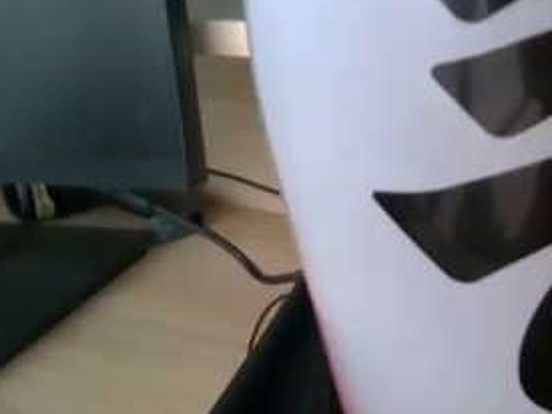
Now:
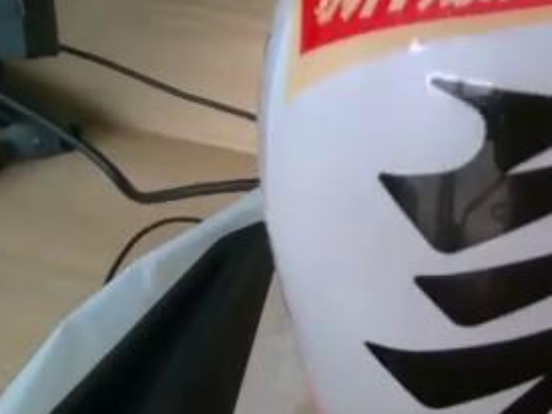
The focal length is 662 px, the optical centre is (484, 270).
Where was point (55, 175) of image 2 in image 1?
[187, 256]
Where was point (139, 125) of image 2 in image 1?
[244, 203]
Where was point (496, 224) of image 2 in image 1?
moved
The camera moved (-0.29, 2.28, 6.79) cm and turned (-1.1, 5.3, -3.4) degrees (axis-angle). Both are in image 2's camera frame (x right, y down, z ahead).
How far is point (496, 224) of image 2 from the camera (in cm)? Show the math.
Match in image 1: it moved, so can't triangulate
Estimated depth ≈ 6.3 cm
